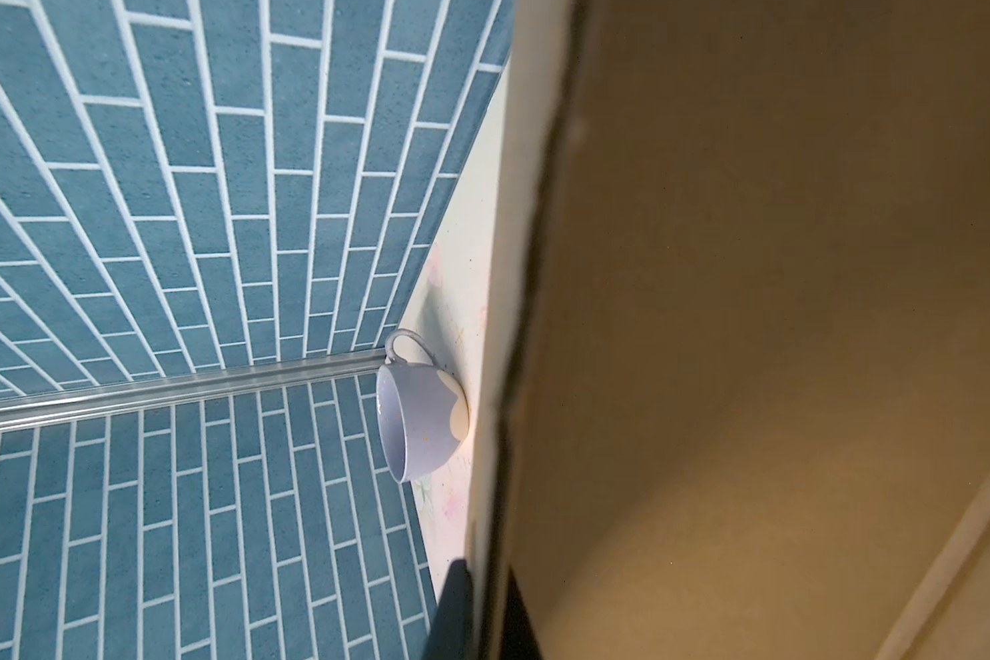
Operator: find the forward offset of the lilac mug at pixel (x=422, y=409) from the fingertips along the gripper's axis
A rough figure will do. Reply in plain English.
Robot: Along where the gripper points, the separation between its tips and the lilac mug at pixel (x=422, y=409) is 30 cm.
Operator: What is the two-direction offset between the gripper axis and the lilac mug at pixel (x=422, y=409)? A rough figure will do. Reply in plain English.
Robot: The in-plane displacement from the gripper axis to the lilac mug at pixel (x=422, y=409) amounts to 5 cm to the left and 19 cm down.
